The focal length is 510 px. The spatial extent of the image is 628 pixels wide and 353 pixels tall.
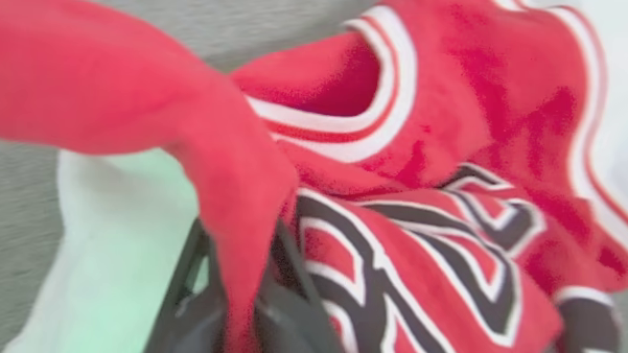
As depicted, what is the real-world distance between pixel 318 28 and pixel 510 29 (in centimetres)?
7.9

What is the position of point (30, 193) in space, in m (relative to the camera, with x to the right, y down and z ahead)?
(-0.105, 0.007, 0.180)

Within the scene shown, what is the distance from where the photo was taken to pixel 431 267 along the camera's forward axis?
0.412 feet

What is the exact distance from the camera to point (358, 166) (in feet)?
0.588

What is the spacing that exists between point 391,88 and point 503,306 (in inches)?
3.43

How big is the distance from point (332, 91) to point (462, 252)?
88 millimetres

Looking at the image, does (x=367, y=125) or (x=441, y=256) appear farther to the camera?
(x=367, y=125)

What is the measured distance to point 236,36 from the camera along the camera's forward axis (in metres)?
0.221

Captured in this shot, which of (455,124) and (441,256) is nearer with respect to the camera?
(441,256)

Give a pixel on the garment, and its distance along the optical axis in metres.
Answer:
[463,128], 0.203 metres

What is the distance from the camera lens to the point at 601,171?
0.222m

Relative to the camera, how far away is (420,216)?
15.0 centimetres

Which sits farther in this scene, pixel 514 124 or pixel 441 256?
pixel 514 124

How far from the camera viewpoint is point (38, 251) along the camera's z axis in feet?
0.581

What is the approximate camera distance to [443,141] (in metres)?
0.198

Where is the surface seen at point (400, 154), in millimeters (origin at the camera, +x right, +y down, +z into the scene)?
(30, -8, 188)

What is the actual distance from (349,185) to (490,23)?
0.091 meters

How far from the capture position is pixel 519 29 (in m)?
0.208
